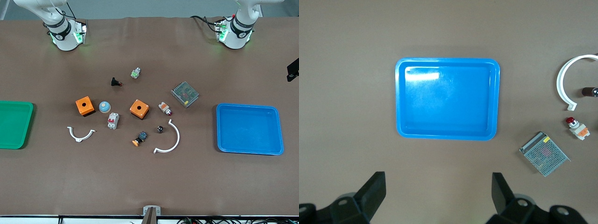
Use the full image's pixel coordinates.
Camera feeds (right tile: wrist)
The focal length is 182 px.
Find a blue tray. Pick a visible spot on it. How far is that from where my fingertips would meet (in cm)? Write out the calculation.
Where the fingertips would meet: at (438, 182), depth ≈ 16.4 cm
Blue tray: at (447, 135), depth ≈ 61.2 cm
Ahead = object depth - fingertip depth = 61.2 - 16.4 = 44.8 cm
Right of the fingertips ≈ 0.3 cm
Down from the fingertips ≈ 0.9 cm
Total distance = √(ahead² + right² + down²) = √(44.8² + 0.3² + 0.9²) = 44.8 cm
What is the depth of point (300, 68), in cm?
62.3
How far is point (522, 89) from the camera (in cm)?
60.0
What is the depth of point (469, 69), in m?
0.596
